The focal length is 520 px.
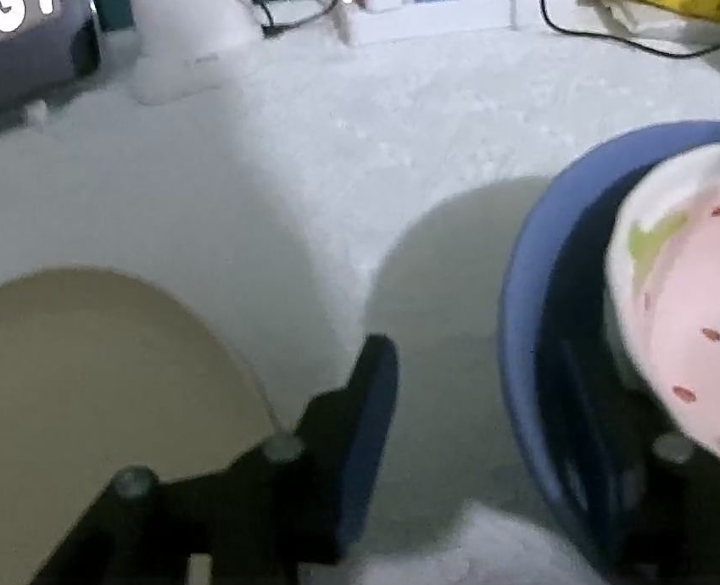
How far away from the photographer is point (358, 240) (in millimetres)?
234

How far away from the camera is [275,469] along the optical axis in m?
0.08

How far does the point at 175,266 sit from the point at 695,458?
0.720 ft

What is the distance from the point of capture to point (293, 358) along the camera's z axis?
201mm

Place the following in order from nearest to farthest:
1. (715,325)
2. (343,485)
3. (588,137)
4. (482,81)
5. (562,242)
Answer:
(343,485)
(562,242)
(715,325)
(588,137)
(482,81)

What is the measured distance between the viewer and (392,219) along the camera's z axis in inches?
9.45

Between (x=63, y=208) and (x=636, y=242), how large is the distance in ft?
0.95

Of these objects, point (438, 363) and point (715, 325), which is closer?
point (715, 325)

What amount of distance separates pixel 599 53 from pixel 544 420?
330mm

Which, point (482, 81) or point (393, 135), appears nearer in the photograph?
point (393, 135)

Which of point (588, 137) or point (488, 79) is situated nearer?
point (588, 137)

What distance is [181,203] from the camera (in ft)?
0.85

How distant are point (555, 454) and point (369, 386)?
39 mm

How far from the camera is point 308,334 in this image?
0.21 meters

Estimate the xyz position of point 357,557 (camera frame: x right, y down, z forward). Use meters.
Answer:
(-0.005, 0.085, 0.153)

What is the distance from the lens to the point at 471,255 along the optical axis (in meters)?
0.22

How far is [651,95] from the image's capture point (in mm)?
284

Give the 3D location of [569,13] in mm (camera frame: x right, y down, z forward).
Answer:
(160, -221, 345)

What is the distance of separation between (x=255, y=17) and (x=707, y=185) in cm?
34.7

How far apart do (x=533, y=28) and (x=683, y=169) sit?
0.924 feet

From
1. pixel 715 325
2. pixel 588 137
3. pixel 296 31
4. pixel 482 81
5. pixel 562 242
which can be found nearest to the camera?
pixel 562 242

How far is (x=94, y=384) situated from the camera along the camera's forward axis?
0.18 metres

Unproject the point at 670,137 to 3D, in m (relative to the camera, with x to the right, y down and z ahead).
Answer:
(0.097, -0.048, 0.137)
